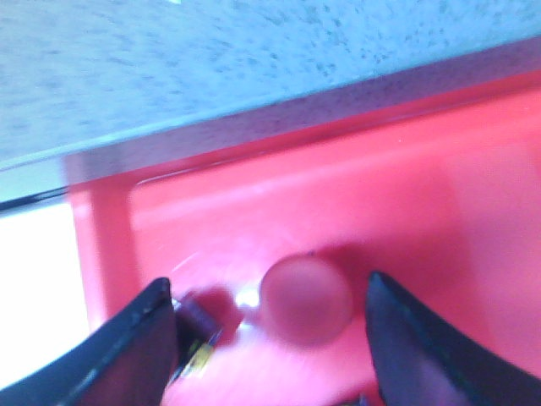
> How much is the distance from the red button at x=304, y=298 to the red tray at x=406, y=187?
Roughly 10.8 cm in a straight line.
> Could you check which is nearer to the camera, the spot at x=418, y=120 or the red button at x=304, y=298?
Looks like the red button at x=304, y=298.
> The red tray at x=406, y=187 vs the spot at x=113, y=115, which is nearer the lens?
The spot at x=113, y=115 is the nearer one.
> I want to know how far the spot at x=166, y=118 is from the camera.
I'd say 16.1 cm.
